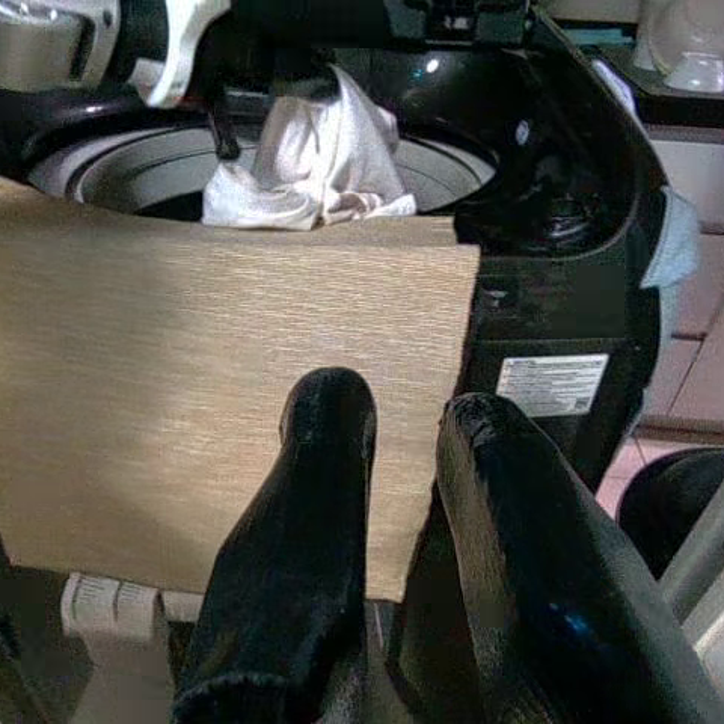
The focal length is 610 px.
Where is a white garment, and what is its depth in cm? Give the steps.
Pixel: (315, 159)
Edge pixels: (289, 73), (312, 229)
Size in the image = sqrt((312 - 289)**2 + (229 - 73)**2) = 158 px
Real size ~ 9.6 cm
Depth = focal length * real size / size in the image = 610 * 9.6 / 158 = 37.1 cm
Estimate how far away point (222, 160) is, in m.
0.359
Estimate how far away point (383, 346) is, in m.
0.334
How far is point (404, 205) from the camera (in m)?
0.361
